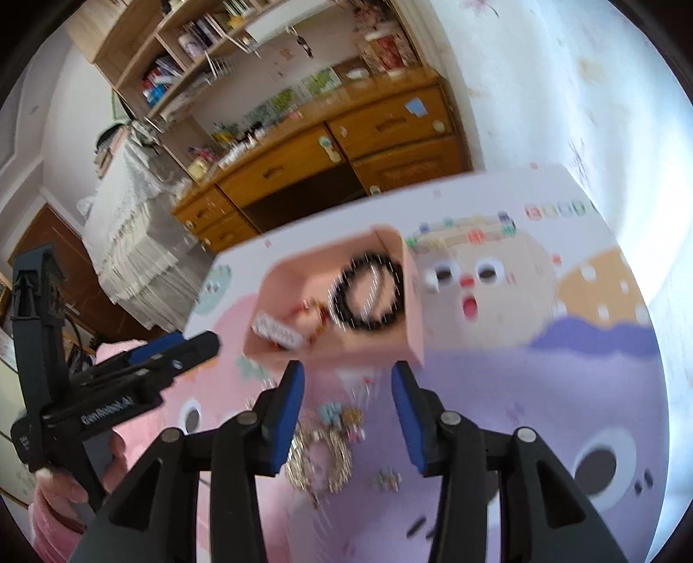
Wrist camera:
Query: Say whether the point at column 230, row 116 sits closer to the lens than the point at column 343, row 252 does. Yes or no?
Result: no
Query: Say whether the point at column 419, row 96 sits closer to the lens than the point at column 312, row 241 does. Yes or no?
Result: no
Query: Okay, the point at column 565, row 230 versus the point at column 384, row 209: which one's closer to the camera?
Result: point at column 565, row 230
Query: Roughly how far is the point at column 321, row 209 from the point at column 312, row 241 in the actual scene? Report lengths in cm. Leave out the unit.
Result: 105.3
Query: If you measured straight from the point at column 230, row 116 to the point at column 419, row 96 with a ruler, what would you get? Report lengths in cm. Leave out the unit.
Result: 104.5
